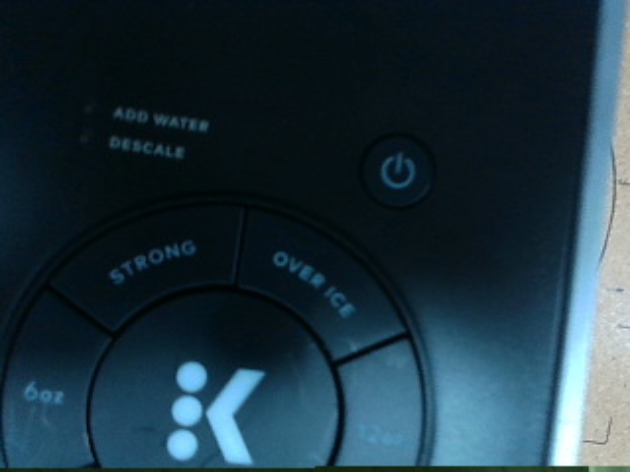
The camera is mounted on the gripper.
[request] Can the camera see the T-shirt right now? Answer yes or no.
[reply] no
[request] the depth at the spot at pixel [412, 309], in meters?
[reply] approximately 0.098m
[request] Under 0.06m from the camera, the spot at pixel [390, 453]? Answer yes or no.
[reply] no
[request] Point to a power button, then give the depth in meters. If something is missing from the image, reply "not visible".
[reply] [400, 172], 0.099m
